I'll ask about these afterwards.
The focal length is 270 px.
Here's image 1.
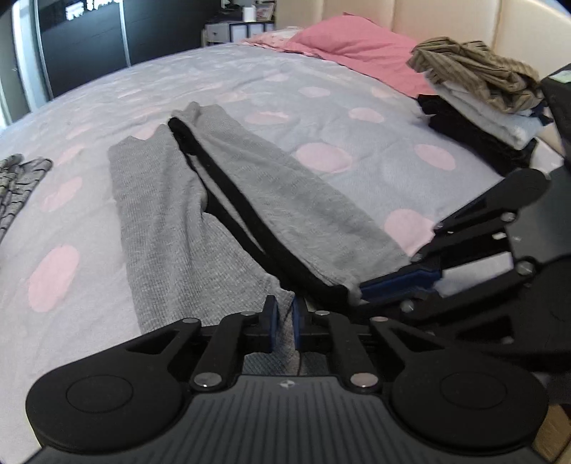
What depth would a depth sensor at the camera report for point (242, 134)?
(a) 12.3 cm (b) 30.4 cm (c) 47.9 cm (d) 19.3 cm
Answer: (b) 30.4 cm
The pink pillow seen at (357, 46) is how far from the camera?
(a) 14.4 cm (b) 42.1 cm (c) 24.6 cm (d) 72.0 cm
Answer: (d) 72.0 cm
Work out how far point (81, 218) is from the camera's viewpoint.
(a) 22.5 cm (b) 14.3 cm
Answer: (a) 22.5 cm
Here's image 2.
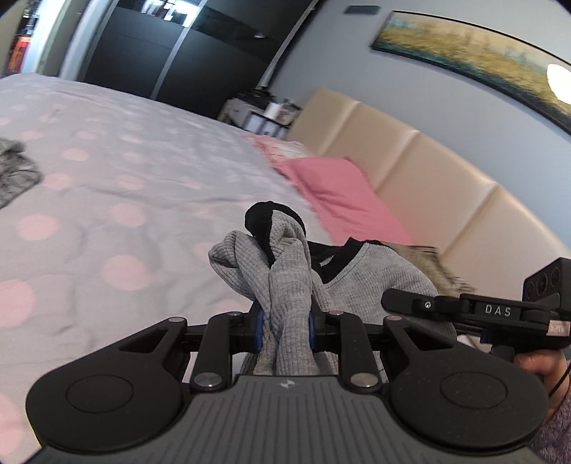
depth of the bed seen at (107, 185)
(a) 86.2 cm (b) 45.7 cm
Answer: (b) 45.7 cm
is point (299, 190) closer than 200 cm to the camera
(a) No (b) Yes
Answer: (b) Yes
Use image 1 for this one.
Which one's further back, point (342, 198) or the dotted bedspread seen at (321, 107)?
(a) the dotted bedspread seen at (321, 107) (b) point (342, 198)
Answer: (a) the dotted bedspread seen at (321, 107)
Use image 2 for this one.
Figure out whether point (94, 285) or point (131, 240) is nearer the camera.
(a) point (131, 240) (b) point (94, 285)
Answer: (b) point (94, 285)
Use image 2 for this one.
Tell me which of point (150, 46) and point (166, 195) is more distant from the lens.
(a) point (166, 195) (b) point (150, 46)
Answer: (b) point (150, 46)
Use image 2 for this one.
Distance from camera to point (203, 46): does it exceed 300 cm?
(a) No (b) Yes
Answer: (a) No
